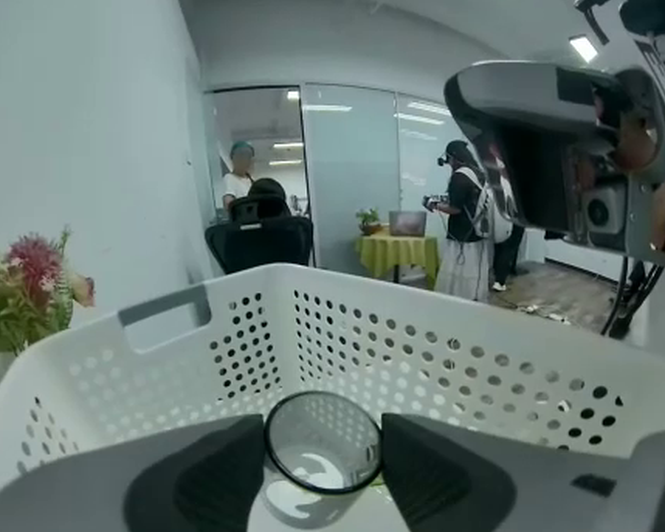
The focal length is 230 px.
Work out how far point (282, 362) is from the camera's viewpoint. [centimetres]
26.3 cm
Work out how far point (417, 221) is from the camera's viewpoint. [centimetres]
214.0 cm
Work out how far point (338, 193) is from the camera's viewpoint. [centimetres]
251.0 cm
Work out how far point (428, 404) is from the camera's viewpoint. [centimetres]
15.5 cm
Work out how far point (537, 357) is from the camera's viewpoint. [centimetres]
10.3 cm
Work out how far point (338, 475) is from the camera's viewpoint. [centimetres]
7.1 cm
